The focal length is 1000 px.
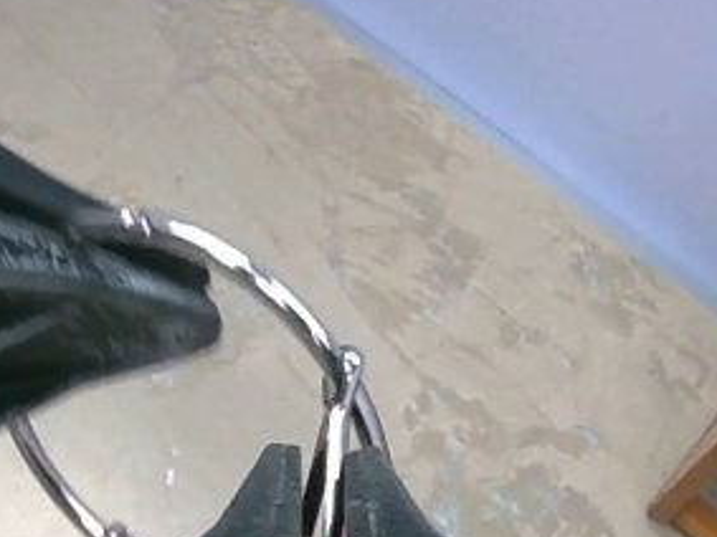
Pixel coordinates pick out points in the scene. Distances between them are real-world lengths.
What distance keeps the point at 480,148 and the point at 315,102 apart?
11.3 centimetres

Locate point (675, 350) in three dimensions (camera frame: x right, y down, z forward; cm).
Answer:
(18.9, 5.0, 59.6)

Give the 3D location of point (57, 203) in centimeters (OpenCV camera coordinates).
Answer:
(-5.1, -1.1, 16.8)

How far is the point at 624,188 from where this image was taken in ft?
2.18

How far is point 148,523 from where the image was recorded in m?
0.46

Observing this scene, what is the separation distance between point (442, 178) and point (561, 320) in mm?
123

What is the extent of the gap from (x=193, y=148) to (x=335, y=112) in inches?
4.02

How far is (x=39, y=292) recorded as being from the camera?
0.16 meters

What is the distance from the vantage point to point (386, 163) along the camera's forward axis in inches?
25.34

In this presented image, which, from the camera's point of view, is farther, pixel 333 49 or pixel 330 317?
pixel 333 49

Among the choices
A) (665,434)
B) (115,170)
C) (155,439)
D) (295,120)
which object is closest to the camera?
(155,439)

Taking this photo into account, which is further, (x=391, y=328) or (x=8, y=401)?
(x=391, y=328)

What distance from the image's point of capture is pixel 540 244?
2.060 feet

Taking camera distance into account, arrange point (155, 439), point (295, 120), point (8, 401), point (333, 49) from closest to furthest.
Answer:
point (8, 401), point (155, 439), point (295, 120), point (333, 49)

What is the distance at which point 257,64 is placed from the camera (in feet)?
2.22

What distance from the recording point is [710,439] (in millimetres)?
484

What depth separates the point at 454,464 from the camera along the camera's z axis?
1.683ft

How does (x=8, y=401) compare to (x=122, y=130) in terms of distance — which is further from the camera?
(x=122, y=130)

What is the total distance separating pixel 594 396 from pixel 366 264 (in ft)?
0.49

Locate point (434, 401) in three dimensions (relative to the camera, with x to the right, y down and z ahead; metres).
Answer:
(0.041, 0.072, 0.535)

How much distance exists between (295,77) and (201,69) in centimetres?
6.2

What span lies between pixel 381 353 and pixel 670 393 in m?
0.17

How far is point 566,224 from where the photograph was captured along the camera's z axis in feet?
2.11
